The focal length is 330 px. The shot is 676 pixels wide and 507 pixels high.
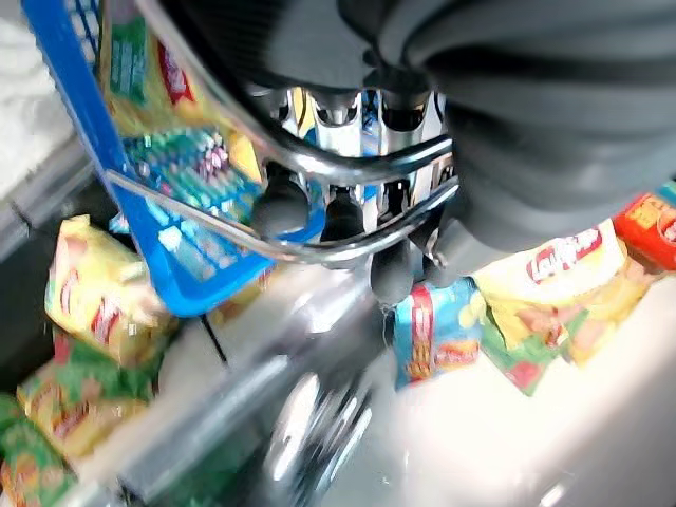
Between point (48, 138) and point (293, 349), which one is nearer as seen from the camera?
point (293, 349)

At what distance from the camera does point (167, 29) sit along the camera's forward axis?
0.07 m

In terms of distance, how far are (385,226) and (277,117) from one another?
51 mm

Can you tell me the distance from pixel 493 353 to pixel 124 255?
0.60 metres

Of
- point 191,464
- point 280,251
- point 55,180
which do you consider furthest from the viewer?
point 55,180

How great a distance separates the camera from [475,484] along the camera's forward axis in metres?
0.53

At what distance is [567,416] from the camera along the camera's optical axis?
53.6cm

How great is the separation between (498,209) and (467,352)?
47.7 centimetres

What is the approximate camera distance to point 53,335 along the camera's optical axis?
0.63 metres

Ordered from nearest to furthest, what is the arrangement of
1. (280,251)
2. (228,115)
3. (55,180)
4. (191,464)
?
(228,115) → (280,251) → (191,464) → (55,180)

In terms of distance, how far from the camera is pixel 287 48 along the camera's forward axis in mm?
66

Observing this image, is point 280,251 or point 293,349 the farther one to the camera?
point 293,349

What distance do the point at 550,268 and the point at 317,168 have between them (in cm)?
36.7

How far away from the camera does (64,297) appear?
1.661ft

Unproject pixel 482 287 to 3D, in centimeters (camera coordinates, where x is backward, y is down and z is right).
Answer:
(-41.5, 1.9, 17.0)

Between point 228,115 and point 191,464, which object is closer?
point 228,115

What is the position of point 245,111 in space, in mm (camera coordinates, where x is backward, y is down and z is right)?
(-79, -39, -24)

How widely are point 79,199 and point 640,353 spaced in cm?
90.9

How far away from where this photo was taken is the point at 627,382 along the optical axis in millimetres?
537

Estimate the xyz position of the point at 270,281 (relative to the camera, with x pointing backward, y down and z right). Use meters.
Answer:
(-0.710, 0.019, -0.161)

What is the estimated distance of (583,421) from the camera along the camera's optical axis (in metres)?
0.53

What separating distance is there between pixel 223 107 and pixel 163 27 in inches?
0.69

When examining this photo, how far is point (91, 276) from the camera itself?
0.50m
